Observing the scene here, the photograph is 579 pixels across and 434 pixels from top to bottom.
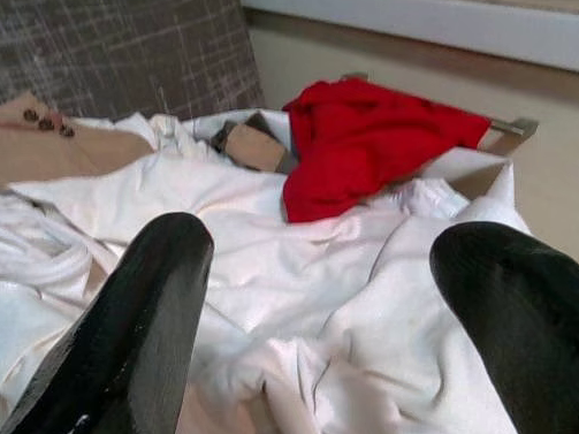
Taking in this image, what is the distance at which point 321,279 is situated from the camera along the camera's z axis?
0.25m

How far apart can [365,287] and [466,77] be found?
0.24 metres

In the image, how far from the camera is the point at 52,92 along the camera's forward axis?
0.42 m

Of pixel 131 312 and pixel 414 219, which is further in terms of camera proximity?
pixel 414 219

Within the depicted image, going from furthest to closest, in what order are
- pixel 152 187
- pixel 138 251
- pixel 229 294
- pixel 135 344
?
pixel 152 187 > pixel 229 294 > pixel 138 251 > pixel 135 344

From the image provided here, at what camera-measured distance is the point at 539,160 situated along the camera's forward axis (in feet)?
1.18

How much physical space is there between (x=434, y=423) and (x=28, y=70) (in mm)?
415

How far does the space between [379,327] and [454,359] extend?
1.43 inches

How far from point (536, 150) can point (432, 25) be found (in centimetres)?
13.1

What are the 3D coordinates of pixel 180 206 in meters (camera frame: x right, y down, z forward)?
(-0.072, -0.007, 0.305)

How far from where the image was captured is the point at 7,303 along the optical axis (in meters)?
0.23

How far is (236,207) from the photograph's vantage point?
0.31 meters

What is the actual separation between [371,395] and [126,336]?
0.464 feet

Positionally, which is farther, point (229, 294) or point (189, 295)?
point (229, 294)

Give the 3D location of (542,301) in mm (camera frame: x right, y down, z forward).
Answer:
(38, 13, 70)

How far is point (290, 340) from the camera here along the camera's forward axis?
210 mm

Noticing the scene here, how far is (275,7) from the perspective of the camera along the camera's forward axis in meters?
0.51

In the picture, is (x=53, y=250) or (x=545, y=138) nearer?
(x=53, y=250)

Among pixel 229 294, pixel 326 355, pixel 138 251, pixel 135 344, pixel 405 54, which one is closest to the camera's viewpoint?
pixel 135 344

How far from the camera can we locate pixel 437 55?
395mm

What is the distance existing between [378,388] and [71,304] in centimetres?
15.9

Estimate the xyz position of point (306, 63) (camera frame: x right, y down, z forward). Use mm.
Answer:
(19, -173, 524)

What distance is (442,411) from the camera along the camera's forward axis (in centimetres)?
17.5
